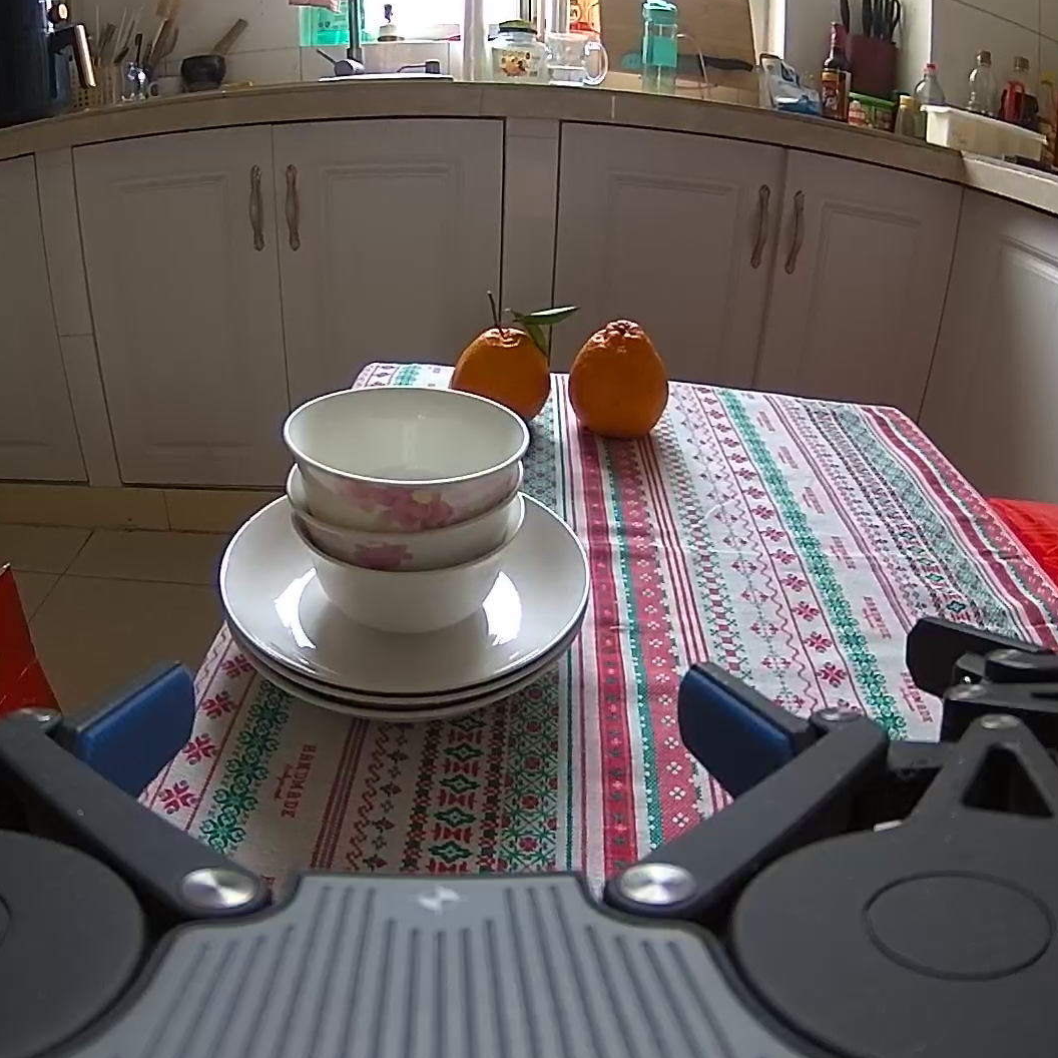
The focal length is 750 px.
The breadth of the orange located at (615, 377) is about 78 millimeters.
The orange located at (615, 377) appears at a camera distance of 563 millimeters.
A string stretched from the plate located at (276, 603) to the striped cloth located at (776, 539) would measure 329 millimeters.
